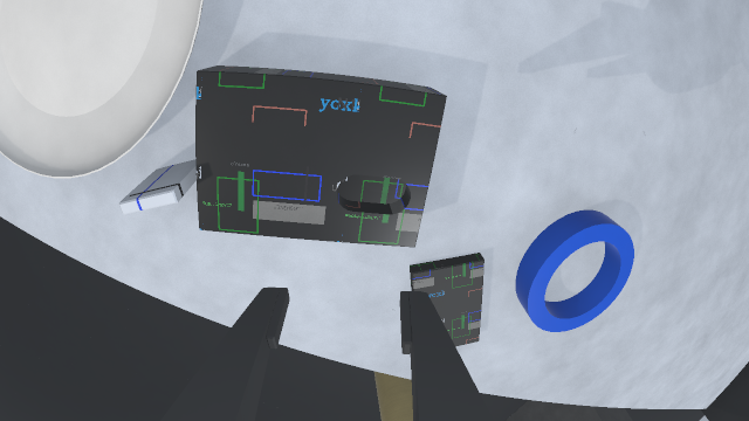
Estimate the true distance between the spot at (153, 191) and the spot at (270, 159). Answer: ~6 cm.
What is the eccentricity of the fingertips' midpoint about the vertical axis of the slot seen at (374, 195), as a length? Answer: ~2 cm.
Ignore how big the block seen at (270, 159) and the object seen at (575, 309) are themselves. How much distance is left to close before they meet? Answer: ~10 cm.
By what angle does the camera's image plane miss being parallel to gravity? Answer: ~63°.
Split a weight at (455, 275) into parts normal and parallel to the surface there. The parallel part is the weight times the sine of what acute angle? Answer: ~0°.
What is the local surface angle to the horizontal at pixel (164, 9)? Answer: ~17°.
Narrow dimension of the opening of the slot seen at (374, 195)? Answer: ~2 cm.
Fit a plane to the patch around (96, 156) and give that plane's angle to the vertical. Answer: ~56°.
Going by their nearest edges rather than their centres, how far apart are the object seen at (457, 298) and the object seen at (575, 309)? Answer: ~3 cm.
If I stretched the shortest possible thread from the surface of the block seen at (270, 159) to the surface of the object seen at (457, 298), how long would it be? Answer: ~4 cm.
